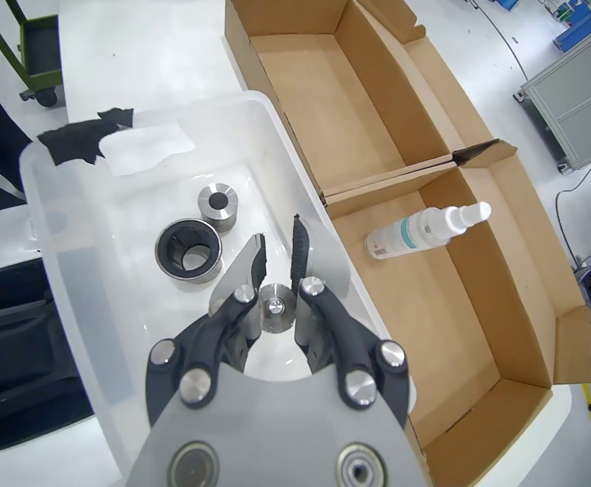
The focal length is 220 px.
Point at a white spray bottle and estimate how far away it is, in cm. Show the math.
Position in the image: (425, 229)
Opposite edges: (423, 209), (432, 248)
Size in the image = √((432 - 423)² + (248 - 209)²) = 40 px
Actual size ≈ 3.9 cm
Depth = focal length × actual size / size in the image = 220 × 3.9 / 40 = 21.4 cm
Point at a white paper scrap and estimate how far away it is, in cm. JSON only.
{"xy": [145, 147], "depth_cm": 20.0}
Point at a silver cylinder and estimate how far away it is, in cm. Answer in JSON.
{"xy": [218, 205], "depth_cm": 21.6}
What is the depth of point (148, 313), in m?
0.22
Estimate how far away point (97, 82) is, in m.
0.27
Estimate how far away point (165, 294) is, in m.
0.23
